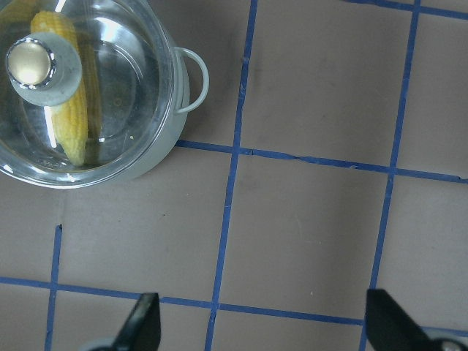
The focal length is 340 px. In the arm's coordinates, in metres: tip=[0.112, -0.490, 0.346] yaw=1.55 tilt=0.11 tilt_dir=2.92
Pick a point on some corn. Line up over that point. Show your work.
Corn: at (69, 115)
Spot straight below the gripper: (239, 212)
Offset right in the picture ≈ -0.206 m
Offset up in the picture ≈ 0.134 m
Picture right, in the arm's axes = (cos(yaw), sin(yaw)) = (cos(1.55), sin(1.55)) = (0.021, 1.000)
Picture up, in the arm's axes = (-sin(yaw), cos(yaw)) = (-1.000, 0.021)
Move = offset right * picture right + offset up * picture up = -0.206 * (0.021, 1.000) + 0.134 * (-1.000, 0.021) = (-0.138, -0.203) m
Target = tip + move = (0.112, -0.490) + (-0.138, -0.203) = (-0.026, -0.693) m
Distance to move = sqrt((-0.138)^2 + (-0.203)^2) = 0.245 m
Lined up already (within 0.02 m)? 0.245 >= 0.02, so no
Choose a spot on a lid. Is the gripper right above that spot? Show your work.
Lid: at (95, 55)
Spot straight below the gripper: (239, 212)
Offset right in the picture ≈ -0.187 m
Offset up in the picture ≈ 0.217 m
Picture right, in the arm's axes = (cos(yaw), sin(yaw)) = (cos(1.55), sin(1.55)) = (0.021, 1.000)
Picture up, in the arm's axes = (-sin(yaw), cos(yaw)) = (-1.000, 0.021)
Move = offset right * picture right + offset up * picture up = -0.187 * (0.021, 1.000) + 0.217 * (-1.000, 0.021) = (-0.221, -0.182) m
Target = tip + move = (0.112, -0.490) + (-0.221, -0.182) = (-0.109, -0.672) m
Distance to move = sqrt((-0.221)^2 + (-0.182)^2) = 0.286 m
Lined up (within 0.02 m)? 0.286 >= 0.02, so no
